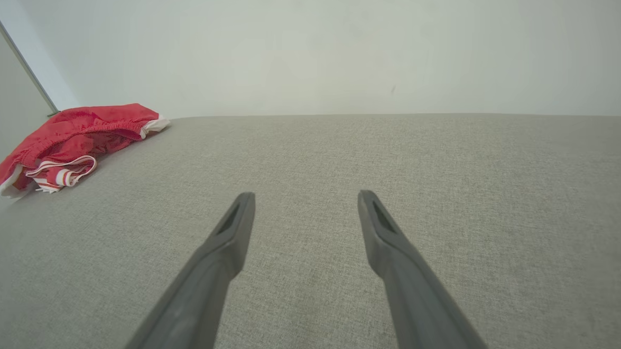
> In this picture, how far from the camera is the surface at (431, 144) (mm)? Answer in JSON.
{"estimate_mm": 300}
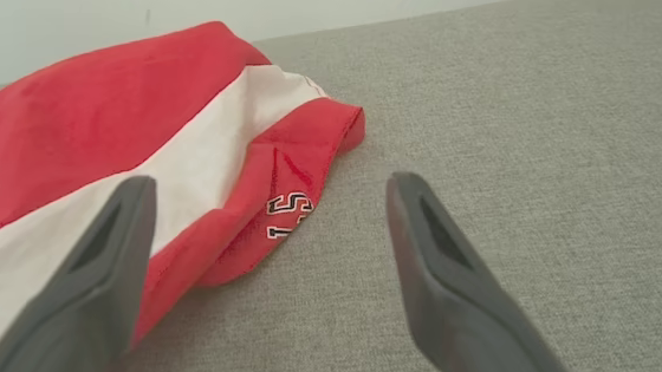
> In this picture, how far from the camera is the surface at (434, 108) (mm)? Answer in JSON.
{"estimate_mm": 324}
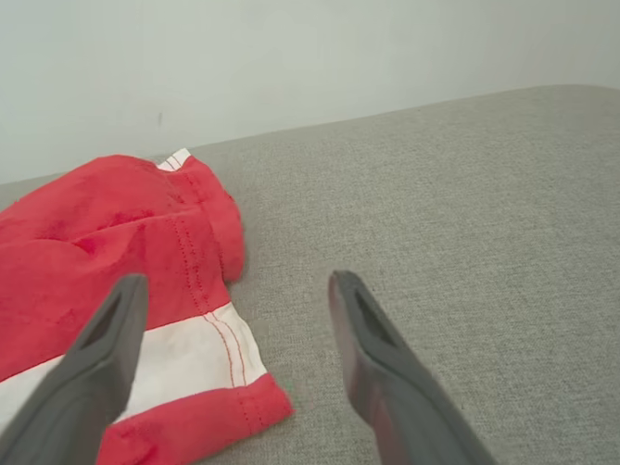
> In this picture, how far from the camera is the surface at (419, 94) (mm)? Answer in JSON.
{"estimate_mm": 623}
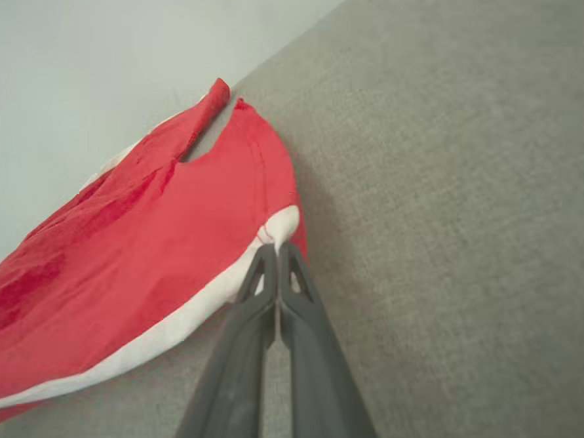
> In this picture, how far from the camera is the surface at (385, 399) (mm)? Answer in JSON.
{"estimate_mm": 111}
